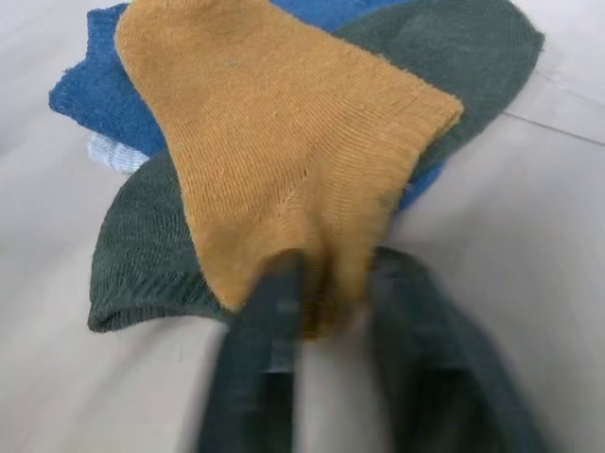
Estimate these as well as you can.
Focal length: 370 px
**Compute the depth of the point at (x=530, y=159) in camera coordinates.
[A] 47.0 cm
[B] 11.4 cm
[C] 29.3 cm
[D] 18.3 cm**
B

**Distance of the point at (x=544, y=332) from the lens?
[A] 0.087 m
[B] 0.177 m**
A

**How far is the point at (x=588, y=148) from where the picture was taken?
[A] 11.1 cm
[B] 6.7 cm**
A

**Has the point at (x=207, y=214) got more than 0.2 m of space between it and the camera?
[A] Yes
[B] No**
B

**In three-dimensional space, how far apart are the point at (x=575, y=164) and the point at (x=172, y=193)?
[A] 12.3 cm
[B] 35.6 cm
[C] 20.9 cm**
A

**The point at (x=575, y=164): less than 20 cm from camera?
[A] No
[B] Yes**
B

